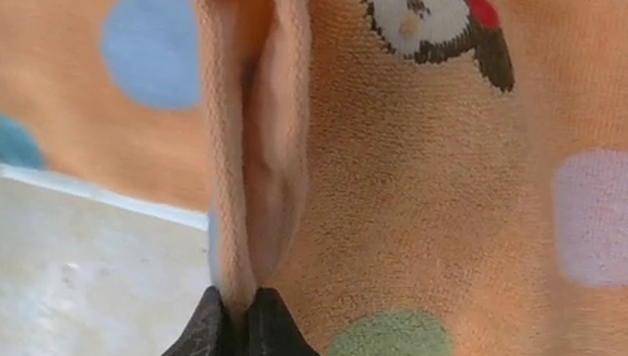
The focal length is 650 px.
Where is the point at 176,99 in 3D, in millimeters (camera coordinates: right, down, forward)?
(-50, -28, 235)

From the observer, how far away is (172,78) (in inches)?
9.12

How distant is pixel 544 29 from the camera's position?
7.53 inches

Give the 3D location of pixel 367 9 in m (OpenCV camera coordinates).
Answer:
(0.012, -0.040, 0.157)

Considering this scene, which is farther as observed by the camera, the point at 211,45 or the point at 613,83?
the point at 613,83

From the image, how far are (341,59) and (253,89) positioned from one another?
4.1 cm

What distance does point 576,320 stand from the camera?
220 millimetres

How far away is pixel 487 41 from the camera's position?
0.18 metres

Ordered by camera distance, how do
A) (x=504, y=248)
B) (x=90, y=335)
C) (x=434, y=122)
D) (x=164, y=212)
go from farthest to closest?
1. (x=90, y=335)
2. (x=164, y=212)
3. (x=504, y=248)
4. (x=434, y=122)

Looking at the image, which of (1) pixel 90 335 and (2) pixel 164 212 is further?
(1) pixel 90 335

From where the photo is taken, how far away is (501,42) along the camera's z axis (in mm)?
185

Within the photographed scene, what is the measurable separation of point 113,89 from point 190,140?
0.113ft

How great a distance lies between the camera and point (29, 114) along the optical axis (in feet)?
0.82

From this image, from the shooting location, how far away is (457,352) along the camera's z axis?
22.0 cm

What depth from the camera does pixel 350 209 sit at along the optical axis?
0.18 metres

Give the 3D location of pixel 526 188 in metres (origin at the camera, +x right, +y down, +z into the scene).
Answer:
(0.064, 0.003, 0.202)

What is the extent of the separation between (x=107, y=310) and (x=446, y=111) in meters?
0.18

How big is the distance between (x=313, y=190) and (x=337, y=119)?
2.0cm

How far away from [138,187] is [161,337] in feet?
0.24

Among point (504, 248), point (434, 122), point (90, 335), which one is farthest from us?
point (90, 335)

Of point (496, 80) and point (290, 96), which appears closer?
point (290, 96)

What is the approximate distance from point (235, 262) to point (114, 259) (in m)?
0.16

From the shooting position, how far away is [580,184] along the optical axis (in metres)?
0.20
